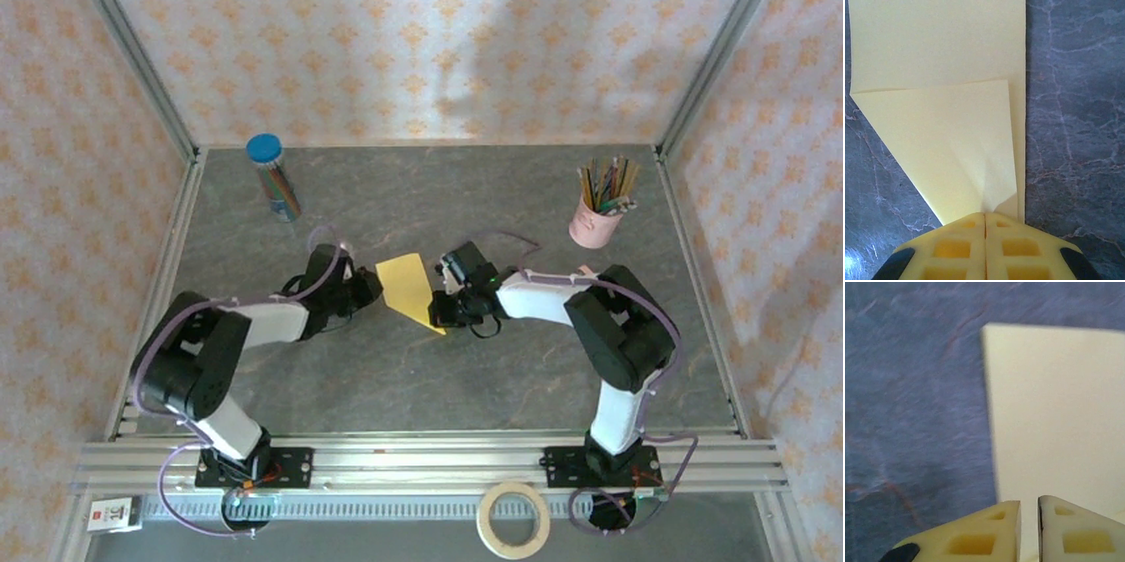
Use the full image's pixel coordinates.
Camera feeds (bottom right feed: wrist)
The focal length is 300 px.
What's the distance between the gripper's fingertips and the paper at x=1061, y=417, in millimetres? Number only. 63
